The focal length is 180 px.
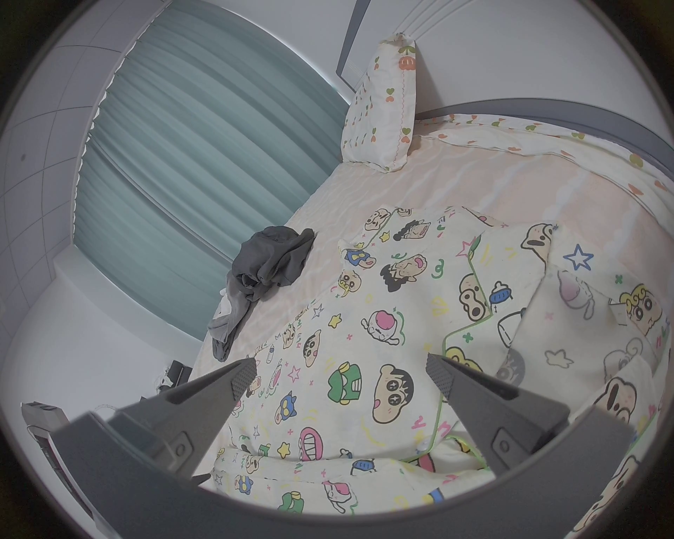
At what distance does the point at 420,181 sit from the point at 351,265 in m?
0.219

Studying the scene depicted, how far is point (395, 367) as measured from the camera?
15.6cm

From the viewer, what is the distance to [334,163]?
52.31 inches

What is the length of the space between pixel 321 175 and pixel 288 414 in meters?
1.460

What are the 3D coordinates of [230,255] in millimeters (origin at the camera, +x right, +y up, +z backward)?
(-1006, 138, -1579)

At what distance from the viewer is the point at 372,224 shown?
1.044 ft

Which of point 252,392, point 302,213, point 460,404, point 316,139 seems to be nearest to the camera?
point 460,404

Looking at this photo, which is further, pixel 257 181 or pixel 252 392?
pixel 257 181

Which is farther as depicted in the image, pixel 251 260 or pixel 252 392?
pixel 251 260

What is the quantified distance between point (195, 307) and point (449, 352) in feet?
8.191

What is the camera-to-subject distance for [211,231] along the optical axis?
1.430 metres

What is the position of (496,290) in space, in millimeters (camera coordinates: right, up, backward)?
(128, -16, -116)

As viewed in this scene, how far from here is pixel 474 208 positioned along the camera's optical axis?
0.633 feet

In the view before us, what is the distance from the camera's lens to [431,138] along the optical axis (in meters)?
0.379

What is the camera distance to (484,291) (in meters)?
0.125

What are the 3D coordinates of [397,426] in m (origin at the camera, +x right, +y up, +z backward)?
(0.050, -0.129, -0.116)

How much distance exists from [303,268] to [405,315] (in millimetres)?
342

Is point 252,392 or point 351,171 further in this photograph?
point 351,171

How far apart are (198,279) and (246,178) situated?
3.899ft

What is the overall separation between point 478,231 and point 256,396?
42.4 cm

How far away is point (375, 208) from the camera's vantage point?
37.0 cm

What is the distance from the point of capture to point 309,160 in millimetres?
1251

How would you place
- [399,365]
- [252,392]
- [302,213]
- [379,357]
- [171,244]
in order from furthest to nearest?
[171,244] > [302,213] > [252,392] > [379,357] > [399,365]
